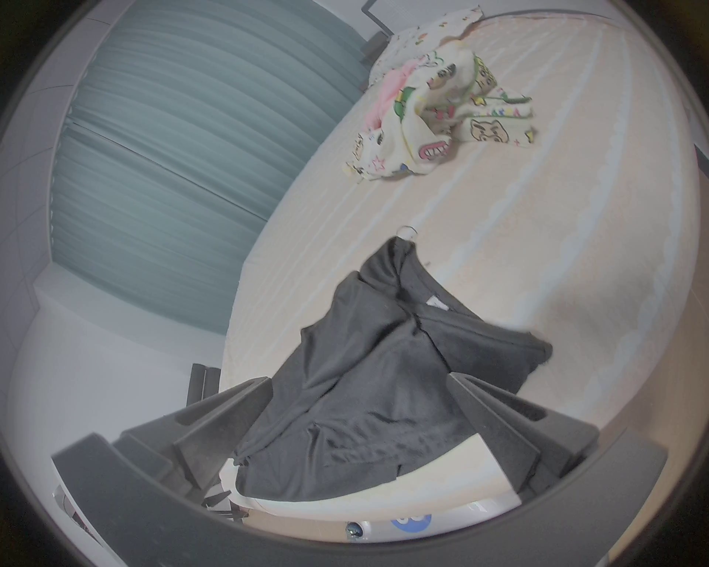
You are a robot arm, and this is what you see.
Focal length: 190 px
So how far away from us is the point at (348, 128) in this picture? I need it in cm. It's 70.9 cm away.
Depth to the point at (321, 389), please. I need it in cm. I'd say 20.3 cm.
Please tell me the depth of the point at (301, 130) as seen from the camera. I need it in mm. 1173 mm, roughly.
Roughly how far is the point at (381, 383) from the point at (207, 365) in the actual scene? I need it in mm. Close to 2457 mm.
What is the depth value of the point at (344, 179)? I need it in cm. Maybe 44.8 cm.
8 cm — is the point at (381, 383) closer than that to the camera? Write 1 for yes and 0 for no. 0
